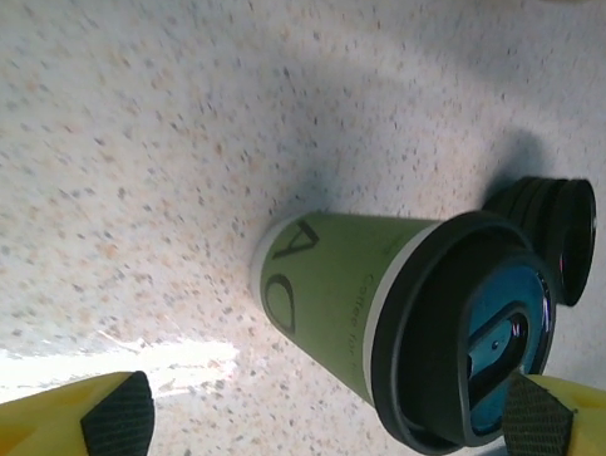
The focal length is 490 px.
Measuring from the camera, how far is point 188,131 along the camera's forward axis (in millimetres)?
214

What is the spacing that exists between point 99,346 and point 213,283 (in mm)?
56

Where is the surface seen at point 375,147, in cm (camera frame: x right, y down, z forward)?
(4.2, -4.7, 28.1)

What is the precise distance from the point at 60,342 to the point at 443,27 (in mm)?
270

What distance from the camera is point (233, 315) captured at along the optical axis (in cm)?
24.4

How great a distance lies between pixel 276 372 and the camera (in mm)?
266

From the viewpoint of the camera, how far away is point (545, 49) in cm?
37.1

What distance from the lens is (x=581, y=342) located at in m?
0.503

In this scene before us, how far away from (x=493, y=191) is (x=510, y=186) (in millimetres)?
15

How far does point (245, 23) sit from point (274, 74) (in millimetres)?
27

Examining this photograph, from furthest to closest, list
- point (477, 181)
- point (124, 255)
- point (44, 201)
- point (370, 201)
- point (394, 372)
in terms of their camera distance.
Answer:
point (477, 181), point (370, 201), point (124, 255), point (44, 201), point (394, 372)

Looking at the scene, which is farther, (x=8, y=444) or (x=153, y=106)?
(x=153, y=106)

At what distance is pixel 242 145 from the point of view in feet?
0.757

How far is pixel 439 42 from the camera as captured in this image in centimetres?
29.9

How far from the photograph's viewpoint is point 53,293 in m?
0.193

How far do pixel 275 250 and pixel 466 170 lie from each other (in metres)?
0.174

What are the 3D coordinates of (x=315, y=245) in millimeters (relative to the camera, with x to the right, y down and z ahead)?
(5, 7, 204)

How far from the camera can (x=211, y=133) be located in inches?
8.69

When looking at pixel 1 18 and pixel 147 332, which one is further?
pixel 147 332

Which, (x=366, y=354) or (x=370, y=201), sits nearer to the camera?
(x=366, y=354)

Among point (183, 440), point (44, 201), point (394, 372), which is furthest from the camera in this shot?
point (183, 440)

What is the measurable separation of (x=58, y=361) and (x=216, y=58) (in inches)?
5.61

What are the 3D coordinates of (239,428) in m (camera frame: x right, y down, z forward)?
(-0.033, 0.105, 0.258)
